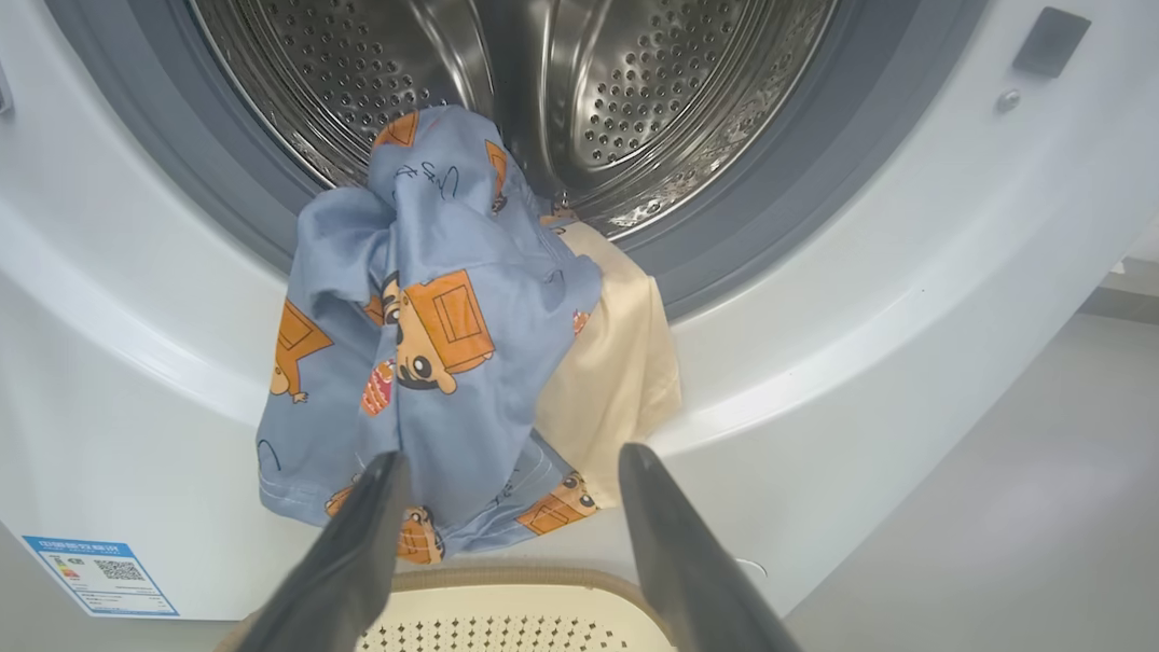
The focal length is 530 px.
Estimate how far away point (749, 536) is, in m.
0.346
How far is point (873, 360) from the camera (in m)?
0.249
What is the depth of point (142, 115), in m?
0.176
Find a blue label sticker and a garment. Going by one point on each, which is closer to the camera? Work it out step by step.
Blue label sticker: at (95, 566), depth ~ 33.6 cm
Garment: at (440, 294), depth ~ 18.9 cm
Compare the depths: 18.9 < 33.6
Answer: garment
